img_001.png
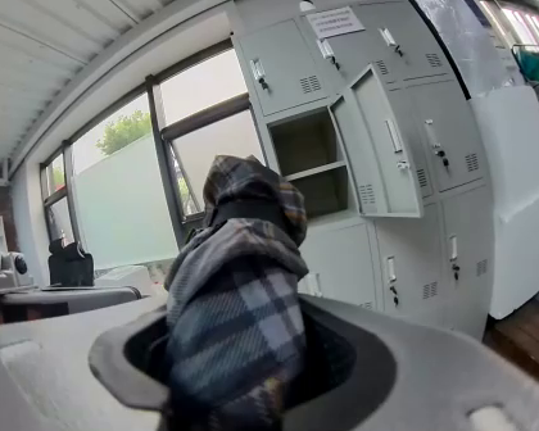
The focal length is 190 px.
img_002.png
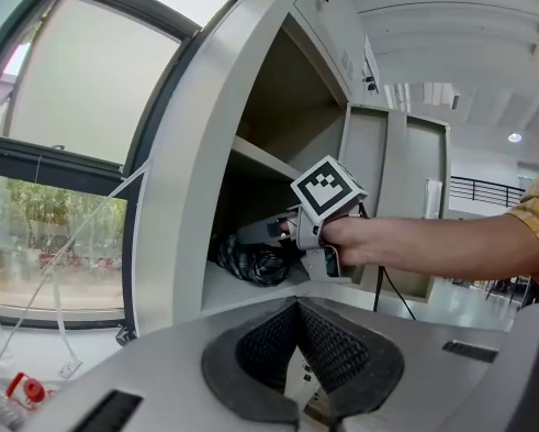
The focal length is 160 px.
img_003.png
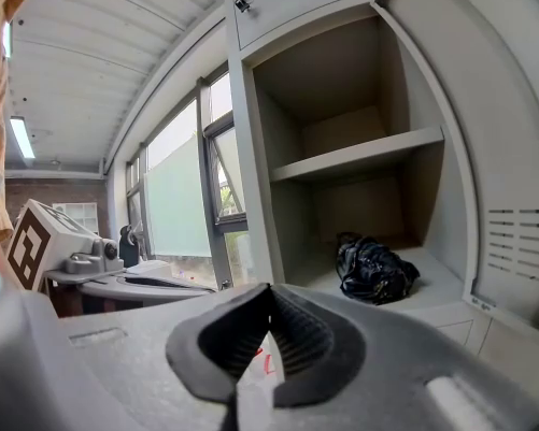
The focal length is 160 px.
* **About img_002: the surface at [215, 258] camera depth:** 31 centimeters
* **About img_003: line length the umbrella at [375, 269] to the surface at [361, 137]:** 50 centimeters
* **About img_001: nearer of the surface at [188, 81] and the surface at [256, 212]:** the surface at [256, 212]
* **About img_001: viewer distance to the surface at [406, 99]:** 62 centimeters
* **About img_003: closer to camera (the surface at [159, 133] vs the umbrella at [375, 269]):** the umbrella at [375, 269]
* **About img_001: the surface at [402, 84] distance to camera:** 61 centimeters
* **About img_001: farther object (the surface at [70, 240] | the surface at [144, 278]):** the surface at [70, 240]
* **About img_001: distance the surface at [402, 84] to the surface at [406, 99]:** 7 centimeters
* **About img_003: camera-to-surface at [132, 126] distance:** 180 centimeters
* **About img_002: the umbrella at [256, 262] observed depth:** 26 centimeters
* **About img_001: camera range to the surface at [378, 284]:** 72 centimeters
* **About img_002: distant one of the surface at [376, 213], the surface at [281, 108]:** the surface at [281, 108]
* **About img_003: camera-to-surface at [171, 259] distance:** 200 centimeters
